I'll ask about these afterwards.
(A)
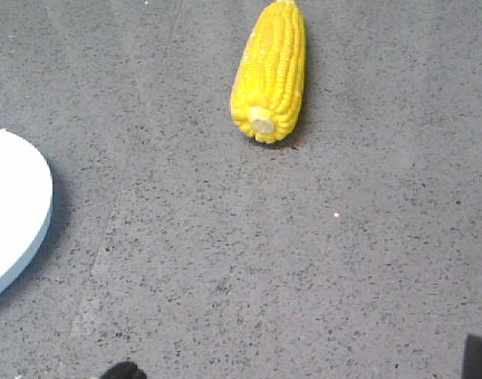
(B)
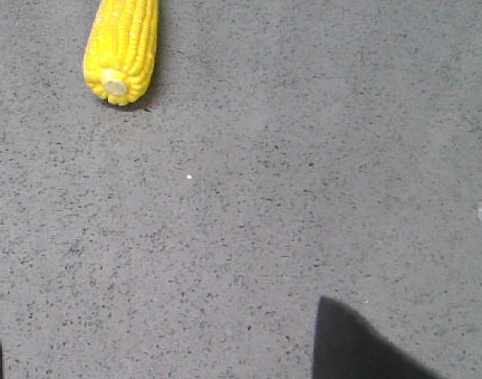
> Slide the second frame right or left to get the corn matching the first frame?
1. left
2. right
2
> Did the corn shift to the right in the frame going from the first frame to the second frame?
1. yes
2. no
2
